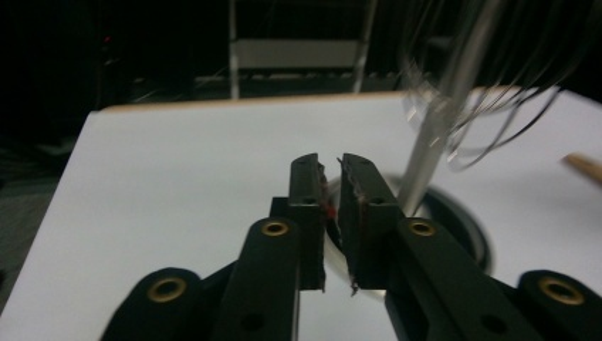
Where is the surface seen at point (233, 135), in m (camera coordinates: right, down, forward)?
(-0.076, -0.040, 0.350)

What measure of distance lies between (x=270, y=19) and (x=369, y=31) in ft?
1.79

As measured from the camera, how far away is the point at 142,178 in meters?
0.28

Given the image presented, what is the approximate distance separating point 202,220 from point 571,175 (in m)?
0.40

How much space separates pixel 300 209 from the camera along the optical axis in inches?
3.13

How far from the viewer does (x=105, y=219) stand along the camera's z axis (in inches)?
9.24

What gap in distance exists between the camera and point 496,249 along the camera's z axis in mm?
245

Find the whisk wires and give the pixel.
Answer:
(511,121)

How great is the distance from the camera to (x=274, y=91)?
1.91 meters

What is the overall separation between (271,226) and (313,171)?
0.03 meters

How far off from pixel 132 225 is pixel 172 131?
0.14 meters

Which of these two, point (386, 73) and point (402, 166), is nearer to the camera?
point (402, 166)

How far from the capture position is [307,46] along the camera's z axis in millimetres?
1620

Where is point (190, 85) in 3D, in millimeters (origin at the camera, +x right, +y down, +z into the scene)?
(-571, -440, 1597)

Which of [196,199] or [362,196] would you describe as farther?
[196,199]

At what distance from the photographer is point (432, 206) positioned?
0.27m

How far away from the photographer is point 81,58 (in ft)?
3.86

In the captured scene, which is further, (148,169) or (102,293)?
(148,169)
